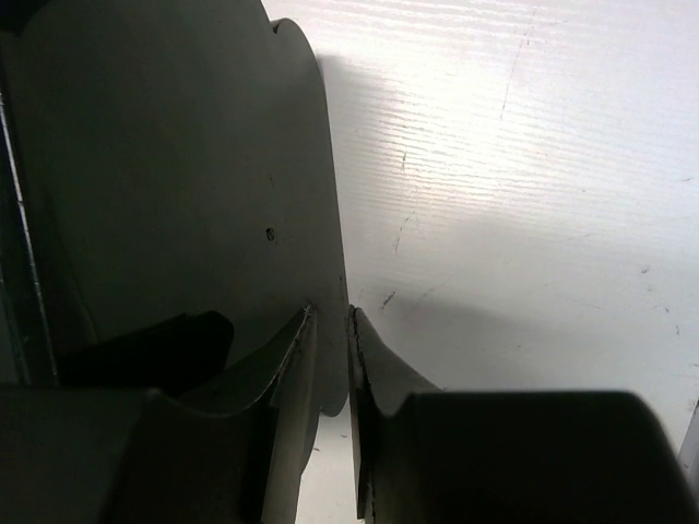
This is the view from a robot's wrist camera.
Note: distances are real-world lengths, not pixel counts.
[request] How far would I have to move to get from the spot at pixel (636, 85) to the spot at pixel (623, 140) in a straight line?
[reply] About 25 millimeters.
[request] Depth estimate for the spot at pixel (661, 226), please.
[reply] About 205 millimeters.
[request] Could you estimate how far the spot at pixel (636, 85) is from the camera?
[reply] About 199 millimeters.
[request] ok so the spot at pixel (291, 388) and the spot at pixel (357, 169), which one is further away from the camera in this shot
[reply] The spot at pixel (357, 169).
